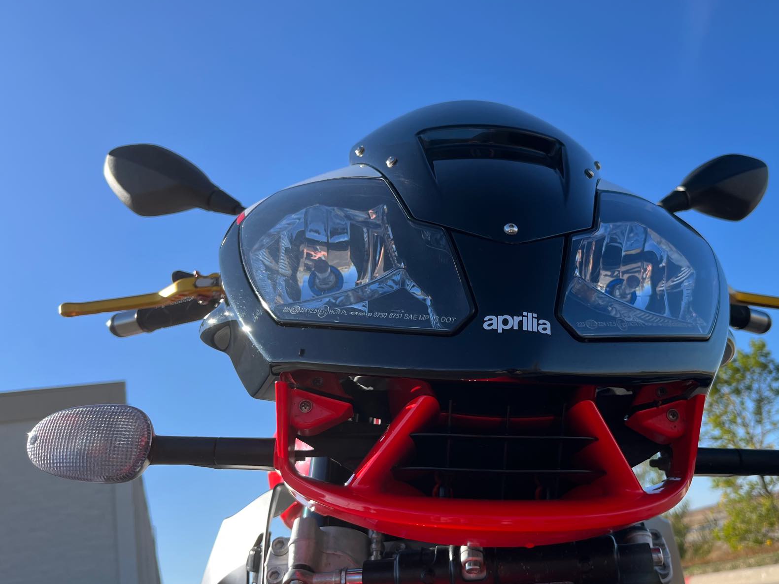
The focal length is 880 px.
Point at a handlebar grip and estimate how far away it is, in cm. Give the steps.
Position in the image: (158, 316)
Opposite edges: (108, 327), (216, 305)
Size in the image = sqrt((216 - 108)^2 + (327 - 305)^2) = 110 px
True size: about 11.6 cm
Distance = focal length * true size / size in the image = 880 * 11.6 / 110 = 92.8 cm
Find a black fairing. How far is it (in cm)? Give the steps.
Position in the image: (478, 265)
Opposite edges: (224, 287), (716, 265)
Size in the image = sqrt((716 - 224)^2 + (287 - 265)^2) = 492 px
True size: about 36.9 cm
Distance = focal length * true size / size in the image = 880 * 36.9 / 492 = 66.0 cm
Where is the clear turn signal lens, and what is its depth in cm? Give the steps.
Position in the image: (92, 443)
Opposite edges: (26, 447), (151, 439)
Size in the image = sqrt((151 - 26)^2 + (447 - 439)^2) = 125 px
True size: about 9.3 cm
Distance = focal length * true size / size in the image = 880 * 9.3 / 125 = 65.5 cm
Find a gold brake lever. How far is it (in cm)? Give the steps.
Position in the image: (151, 300)
Opposite edges: (59, 313), (220, 284)
Size in the image = sqrt((220 - 59)^2 + (313 - 284)^2) = 164 px
True size: about 15.5 cm
Distance = focal length * true size / size in the image = 880 * 15.5 / 164 = 83.2 cm
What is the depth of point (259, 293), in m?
0.66
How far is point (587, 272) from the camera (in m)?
0.69
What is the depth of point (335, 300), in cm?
64.6
